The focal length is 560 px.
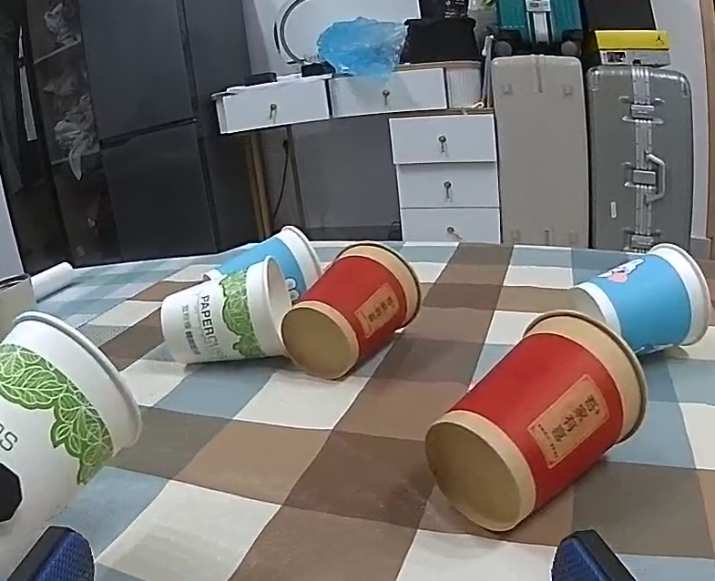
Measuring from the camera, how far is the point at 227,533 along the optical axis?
21.9cm

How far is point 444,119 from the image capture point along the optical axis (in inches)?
70.15

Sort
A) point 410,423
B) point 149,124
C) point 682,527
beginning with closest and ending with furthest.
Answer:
point 682,527, point 410,423, point 149,124

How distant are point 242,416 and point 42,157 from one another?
8.964 ft

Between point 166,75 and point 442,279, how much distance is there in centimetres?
188.5

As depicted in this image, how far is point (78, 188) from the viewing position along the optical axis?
243.4 cm

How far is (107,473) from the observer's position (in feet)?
0.890

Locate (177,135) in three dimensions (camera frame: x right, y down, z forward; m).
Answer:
(-0.690, -0.627, 2.060)

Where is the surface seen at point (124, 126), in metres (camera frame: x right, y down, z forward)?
(-0.944, -0.713, 2.115)

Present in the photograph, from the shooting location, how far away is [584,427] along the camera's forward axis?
20.3cm

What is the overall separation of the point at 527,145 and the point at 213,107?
120.8 centimetres

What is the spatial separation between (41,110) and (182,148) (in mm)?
994

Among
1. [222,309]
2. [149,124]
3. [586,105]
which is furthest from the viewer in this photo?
[149,124]

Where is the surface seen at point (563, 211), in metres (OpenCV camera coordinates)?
(0.676, -0.275, 1.752)

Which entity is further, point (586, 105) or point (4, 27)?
point (4, 27)

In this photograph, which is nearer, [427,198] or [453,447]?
[453,447]

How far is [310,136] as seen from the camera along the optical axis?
2.380 metres

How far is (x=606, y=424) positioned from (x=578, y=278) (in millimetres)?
307

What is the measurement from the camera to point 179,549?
0.692ft

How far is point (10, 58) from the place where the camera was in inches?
91.11

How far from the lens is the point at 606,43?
5.358 ft

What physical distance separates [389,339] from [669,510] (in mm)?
223

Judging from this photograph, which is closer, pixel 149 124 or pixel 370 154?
pixel 149 124
